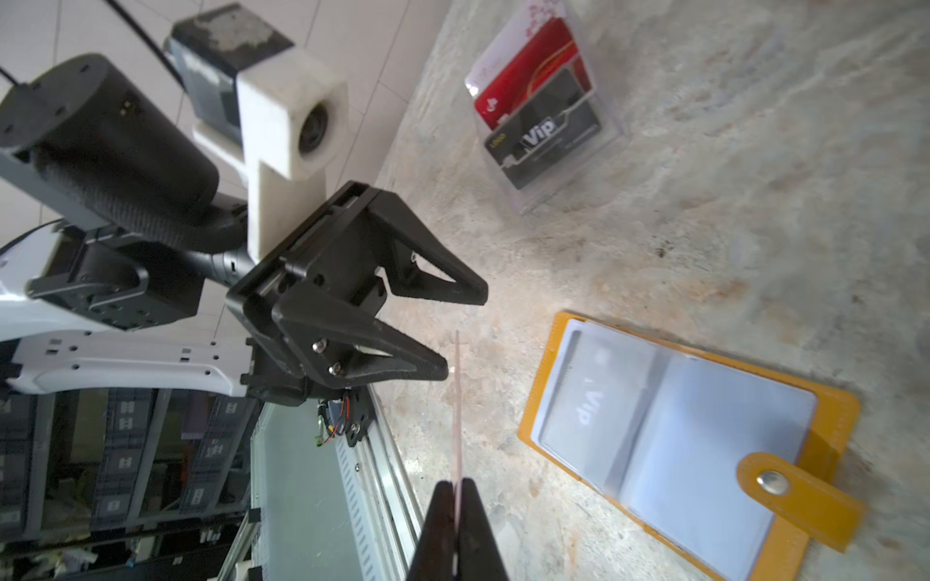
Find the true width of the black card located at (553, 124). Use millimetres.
54 millimetres.
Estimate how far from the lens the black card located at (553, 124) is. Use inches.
10.7 inches.
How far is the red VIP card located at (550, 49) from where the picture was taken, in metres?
0.257 metres.
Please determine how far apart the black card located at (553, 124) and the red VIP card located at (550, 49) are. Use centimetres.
5.0 centimetres.
